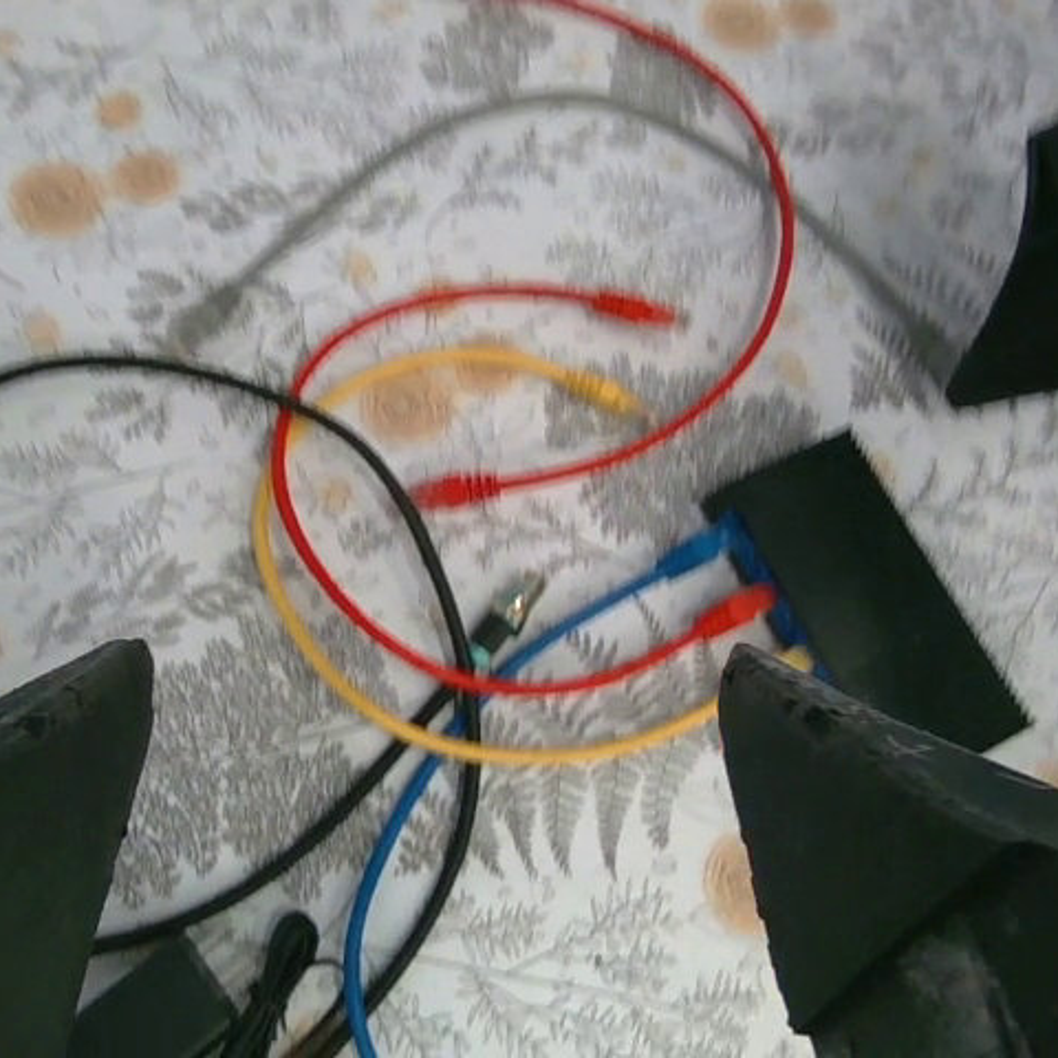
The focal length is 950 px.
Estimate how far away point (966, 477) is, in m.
0.43
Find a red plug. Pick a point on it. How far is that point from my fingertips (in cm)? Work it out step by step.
Where the fingertips would meet: pixel (427, 659), depth: about 14.9 cm
Red plug: pixel (750, 600), depth: about 38.0 cm
Ahead = object depth - fingertip depth = 38.0 - 14.9 = 23.1 cm
Right of the fingertips: about 12.6 cm
Down from the fingertips: about 0.6 cm
Total distance = sqrt(ahead^2 + right^2 + down^2) = sqrt(23.1^2 + 12.6^2 + 0.6^2) = 26.3 cm
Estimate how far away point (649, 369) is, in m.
0.43
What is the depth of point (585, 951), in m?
0.35
